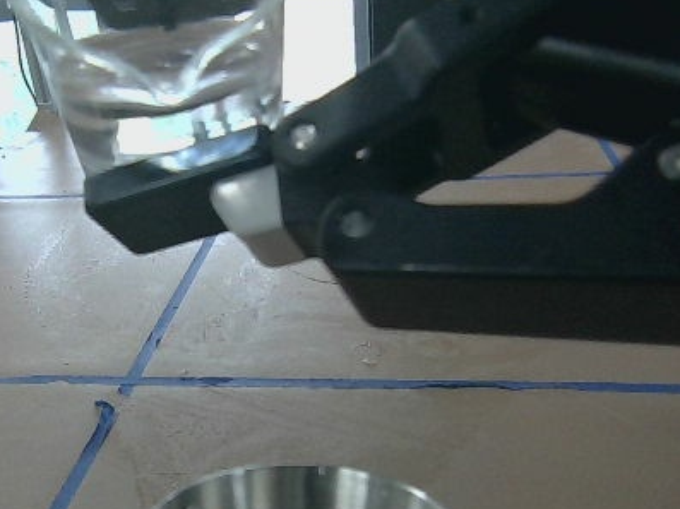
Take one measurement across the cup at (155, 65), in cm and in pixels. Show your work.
Real size ~ 4.3 cm
Edges: (41, 65), (281, 65)
Apparent size = 281 - 41 = 240 px
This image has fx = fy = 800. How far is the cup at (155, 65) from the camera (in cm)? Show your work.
Depth = focal length * real size / apparent size = 800 * 4.3 / 240 = 14.3 cm
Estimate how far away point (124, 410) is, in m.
0.531
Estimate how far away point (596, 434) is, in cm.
45.4
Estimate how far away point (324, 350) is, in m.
0.569
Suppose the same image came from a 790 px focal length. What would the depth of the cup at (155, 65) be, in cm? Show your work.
Depth = focal length * real size / apparent size = 790 * 4.3 / 240 = 14.2 cm
